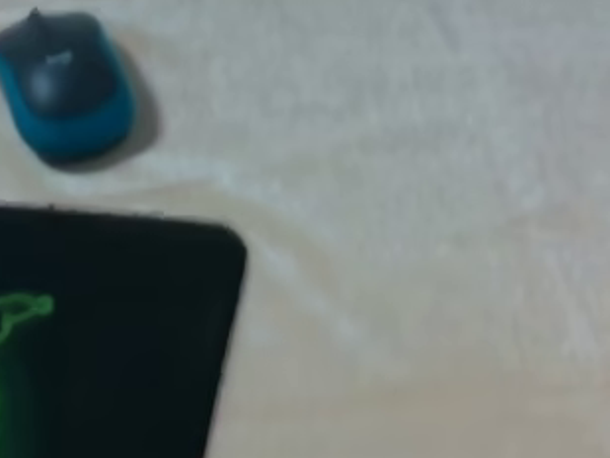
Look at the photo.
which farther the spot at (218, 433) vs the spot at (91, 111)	The spot at (91, 111)
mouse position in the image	(56, 83)
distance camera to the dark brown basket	Not in the image
